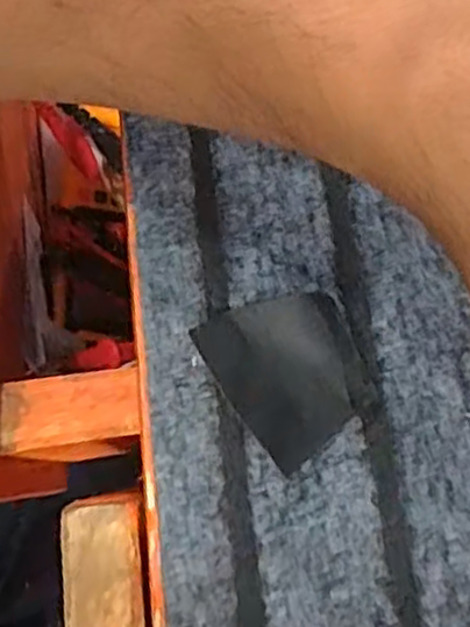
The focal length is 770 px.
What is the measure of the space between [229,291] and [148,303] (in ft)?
0.068

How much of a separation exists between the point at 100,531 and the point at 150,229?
0.237ft

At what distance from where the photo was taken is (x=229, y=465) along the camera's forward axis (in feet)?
0.630

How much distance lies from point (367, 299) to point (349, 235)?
18 mm

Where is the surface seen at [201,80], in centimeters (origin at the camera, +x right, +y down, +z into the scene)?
(-0.6, -4.1, 13.1)

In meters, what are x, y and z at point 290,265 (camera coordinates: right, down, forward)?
(0.015, -0.013, 0.202)

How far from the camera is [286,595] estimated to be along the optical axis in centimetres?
18.7

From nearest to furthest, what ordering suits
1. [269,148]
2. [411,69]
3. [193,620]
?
1. [411,69]
2. [193,620]
3. [269,148]

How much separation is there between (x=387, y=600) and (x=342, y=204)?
9.6 cm

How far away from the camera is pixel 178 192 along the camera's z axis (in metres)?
0.202

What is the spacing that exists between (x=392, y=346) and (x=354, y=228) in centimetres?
3.3

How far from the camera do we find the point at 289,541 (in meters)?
0.189

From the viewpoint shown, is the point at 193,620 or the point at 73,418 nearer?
the point at 193,620

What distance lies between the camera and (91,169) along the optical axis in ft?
1.002

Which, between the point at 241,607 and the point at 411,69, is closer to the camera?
the point at 411,69

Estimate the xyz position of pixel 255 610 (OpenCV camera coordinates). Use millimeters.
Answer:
(5, 65, 187)

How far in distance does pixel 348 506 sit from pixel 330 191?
0.261 feet

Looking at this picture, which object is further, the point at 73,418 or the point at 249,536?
the point at 73,418

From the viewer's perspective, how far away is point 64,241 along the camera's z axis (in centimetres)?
32.9

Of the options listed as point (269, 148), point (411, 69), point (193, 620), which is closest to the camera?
point (411, 69)

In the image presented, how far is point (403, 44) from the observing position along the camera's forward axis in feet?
0.379

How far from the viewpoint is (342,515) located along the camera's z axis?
191mm

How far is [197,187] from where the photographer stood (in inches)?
8.02
